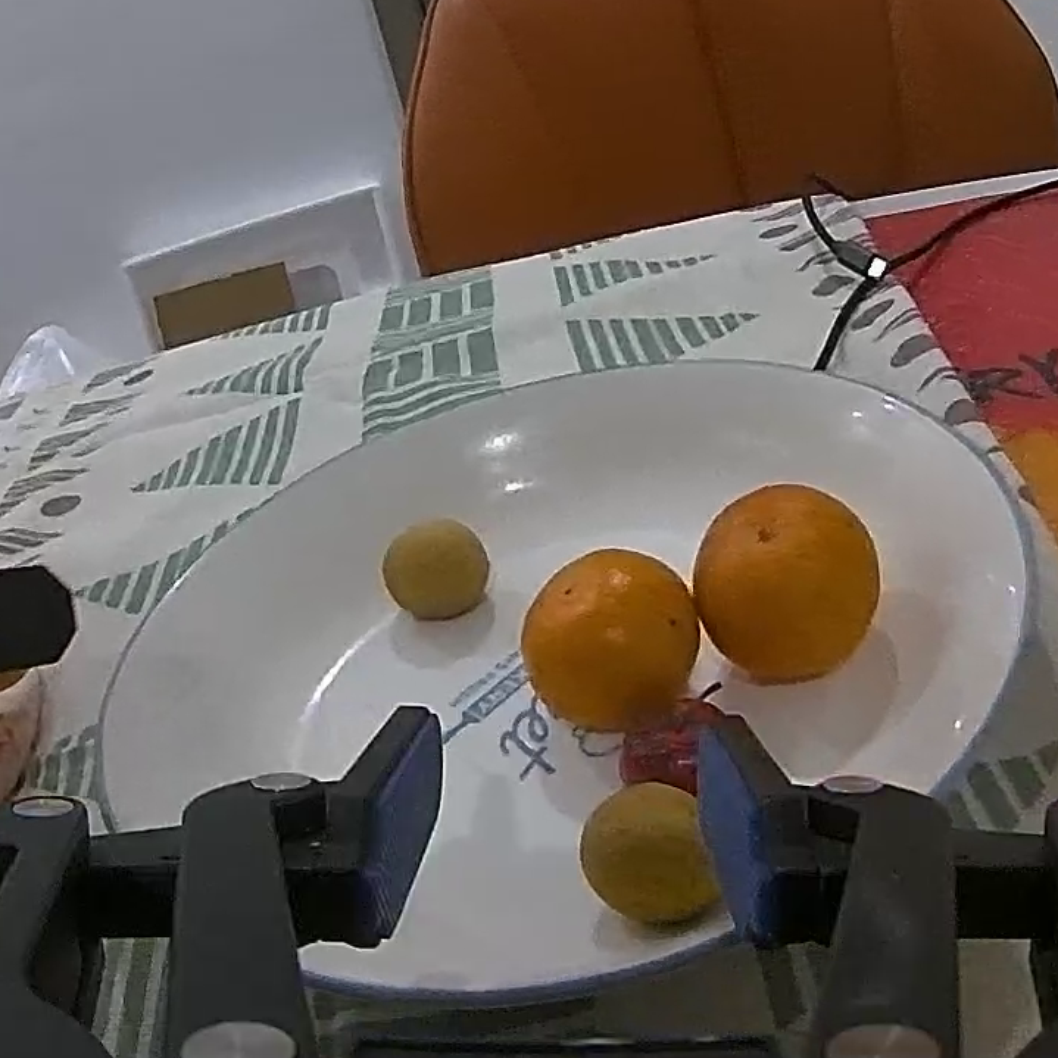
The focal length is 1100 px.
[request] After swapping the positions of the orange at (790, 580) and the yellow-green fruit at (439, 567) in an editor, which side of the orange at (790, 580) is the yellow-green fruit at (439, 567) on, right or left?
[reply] right
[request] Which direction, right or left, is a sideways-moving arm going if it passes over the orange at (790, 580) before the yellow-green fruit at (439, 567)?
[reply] left
